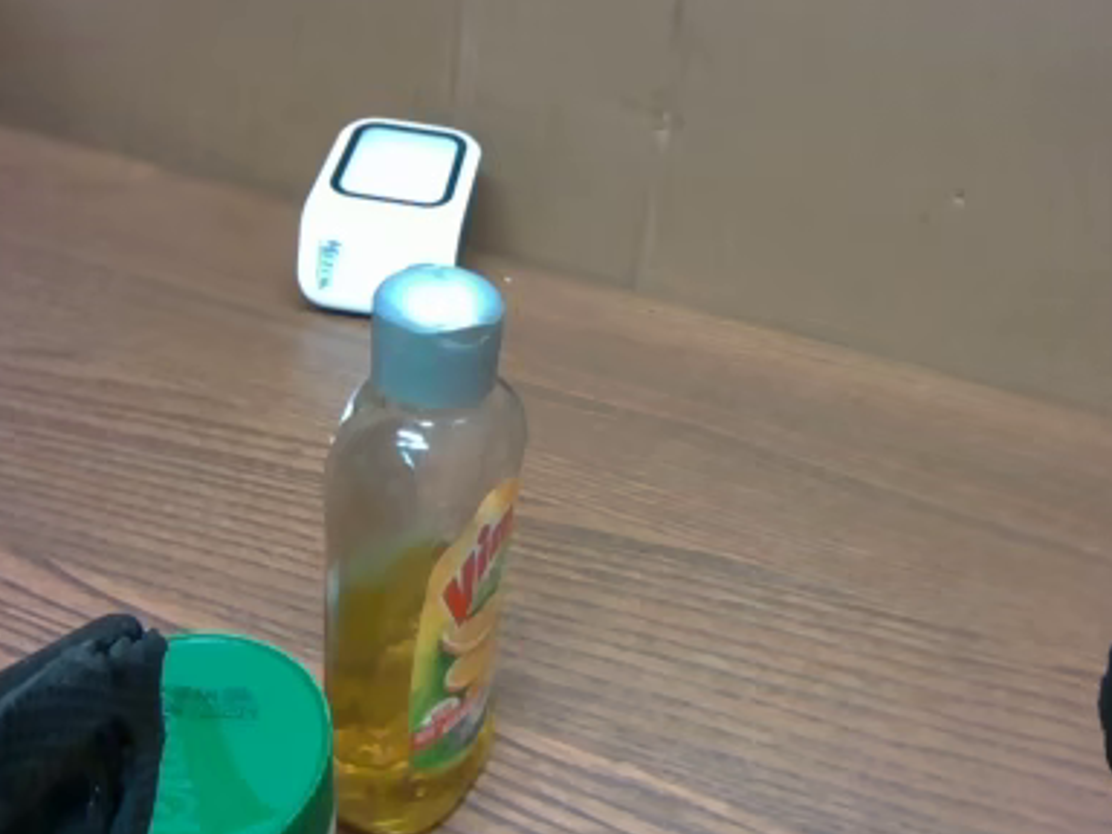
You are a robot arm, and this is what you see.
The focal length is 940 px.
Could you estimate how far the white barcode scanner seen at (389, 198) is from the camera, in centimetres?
Roughly 55.2 cm from the viewpoint.
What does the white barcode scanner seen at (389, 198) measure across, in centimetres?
Just about 9.0 cm.
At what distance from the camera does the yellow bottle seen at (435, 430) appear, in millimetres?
223 mm from the camera.
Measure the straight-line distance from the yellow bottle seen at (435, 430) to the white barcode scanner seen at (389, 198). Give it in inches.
Somewhere around 14.1 in.
